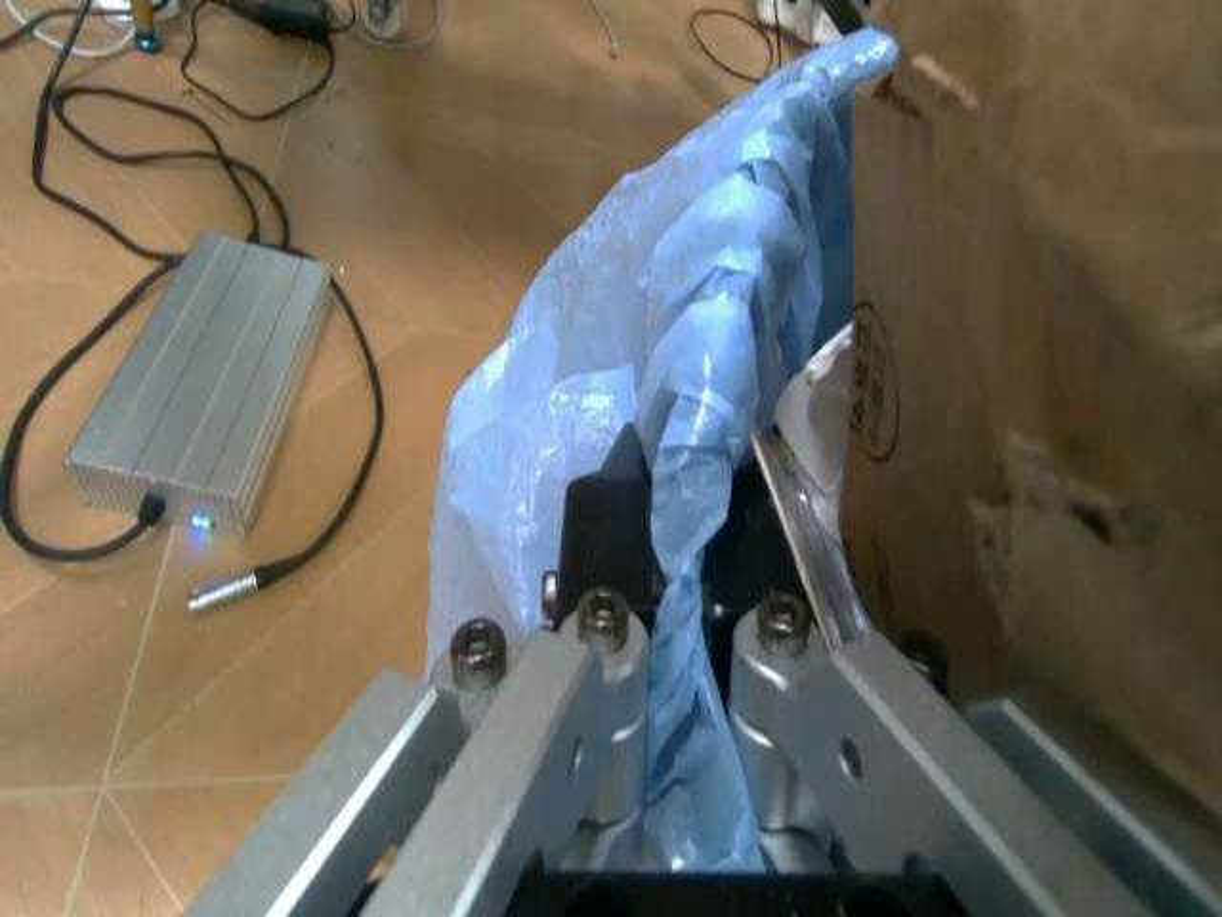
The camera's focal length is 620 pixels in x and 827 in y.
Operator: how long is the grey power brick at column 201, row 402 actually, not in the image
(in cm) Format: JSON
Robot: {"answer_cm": 24.4}
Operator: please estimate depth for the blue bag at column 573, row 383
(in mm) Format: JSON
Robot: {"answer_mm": 147}
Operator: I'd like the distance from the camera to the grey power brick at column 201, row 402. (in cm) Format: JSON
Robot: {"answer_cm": 56.3}
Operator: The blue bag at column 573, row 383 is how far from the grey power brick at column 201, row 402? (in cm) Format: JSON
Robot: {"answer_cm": 55.2}
